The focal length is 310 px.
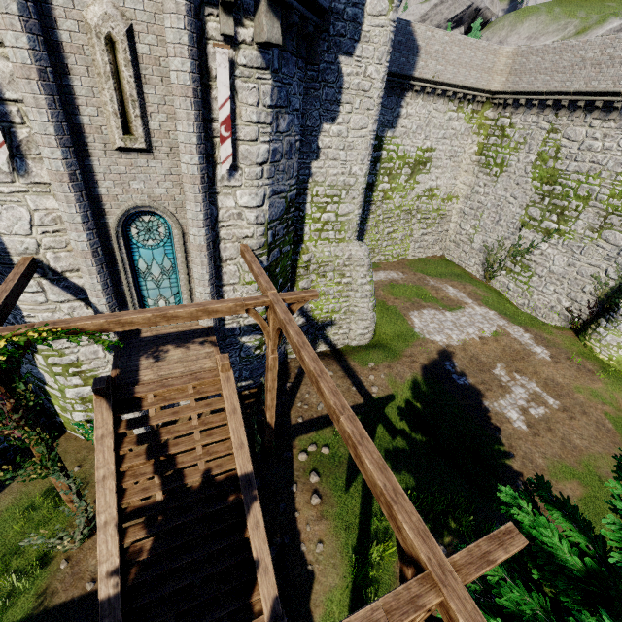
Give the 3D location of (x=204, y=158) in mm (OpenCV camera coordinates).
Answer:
(-2858, -4084, 8352)

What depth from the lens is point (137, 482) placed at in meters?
9.94

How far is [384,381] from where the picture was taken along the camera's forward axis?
616 inches

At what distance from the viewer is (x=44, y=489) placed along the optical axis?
10.8m

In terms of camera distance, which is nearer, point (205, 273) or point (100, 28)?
point (100, 28)

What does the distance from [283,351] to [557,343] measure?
17.4m

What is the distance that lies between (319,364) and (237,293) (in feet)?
21.2

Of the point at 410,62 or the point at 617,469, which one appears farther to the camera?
the point at 410,62

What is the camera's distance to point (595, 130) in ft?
61.9

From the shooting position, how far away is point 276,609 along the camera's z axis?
681cm

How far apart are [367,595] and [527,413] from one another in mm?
11985

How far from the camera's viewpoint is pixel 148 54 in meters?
7.13

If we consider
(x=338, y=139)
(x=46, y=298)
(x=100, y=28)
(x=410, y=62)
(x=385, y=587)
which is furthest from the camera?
(x=410, y=62)

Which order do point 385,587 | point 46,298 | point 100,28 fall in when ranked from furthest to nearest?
1. point 46,298
2. point 385,587
3. point 100,28

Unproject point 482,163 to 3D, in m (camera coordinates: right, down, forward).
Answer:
(14.20, -12.19, 25.75)

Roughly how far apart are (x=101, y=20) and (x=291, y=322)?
24.4 ft

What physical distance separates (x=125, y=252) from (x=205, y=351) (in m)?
3.75

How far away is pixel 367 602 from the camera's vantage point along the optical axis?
317 inches

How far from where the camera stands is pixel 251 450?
1185 cm

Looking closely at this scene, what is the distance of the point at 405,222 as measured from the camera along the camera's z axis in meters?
27.1

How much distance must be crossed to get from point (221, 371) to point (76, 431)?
8.25m

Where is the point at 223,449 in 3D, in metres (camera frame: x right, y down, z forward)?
(-2.30, 3.62, 8.12)

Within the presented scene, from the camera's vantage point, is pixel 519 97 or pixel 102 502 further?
pixel 519 97
